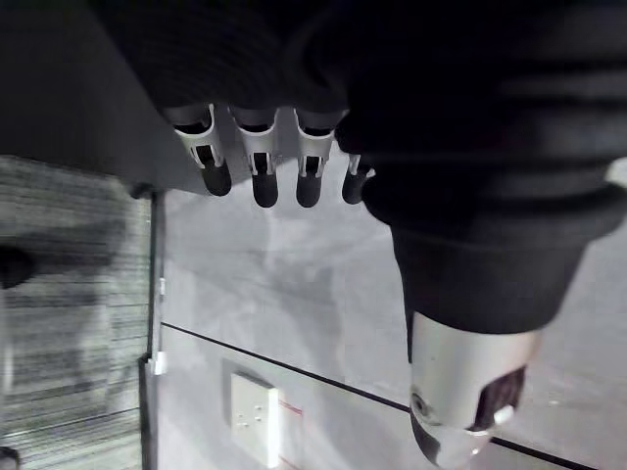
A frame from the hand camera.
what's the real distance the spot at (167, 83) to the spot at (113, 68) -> About 0.104 m.
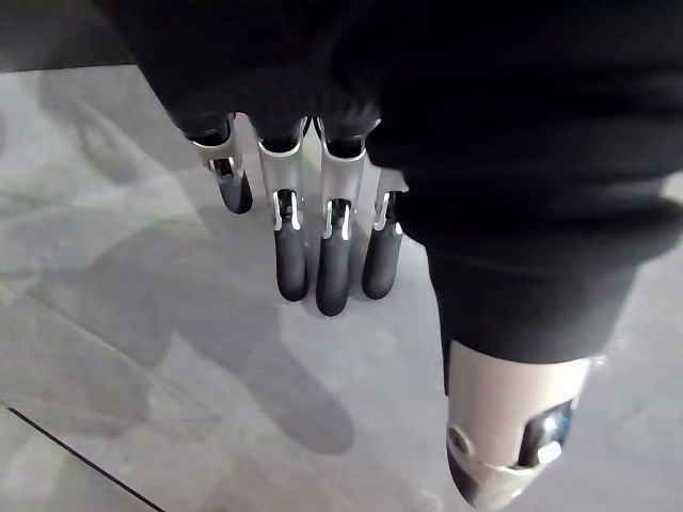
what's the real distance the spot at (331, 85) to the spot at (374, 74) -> About 0.011 m.
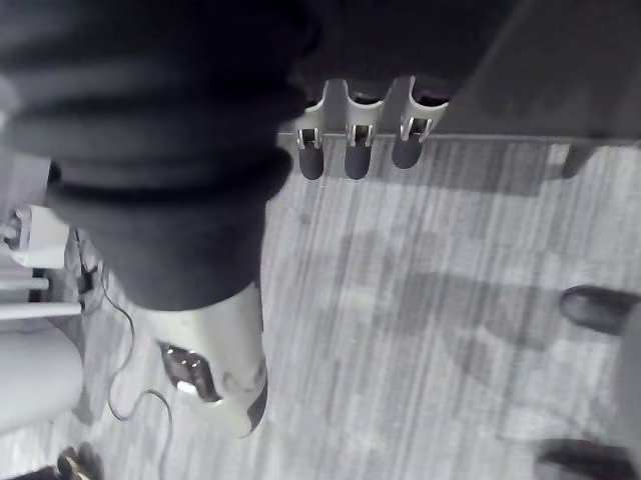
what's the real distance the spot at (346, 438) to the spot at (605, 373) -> About 0.490 m.
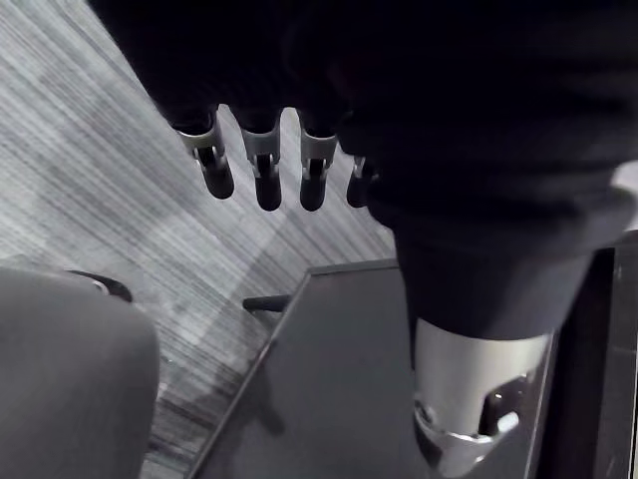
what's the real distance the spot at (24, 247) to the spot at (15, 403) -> About 0.470 m.
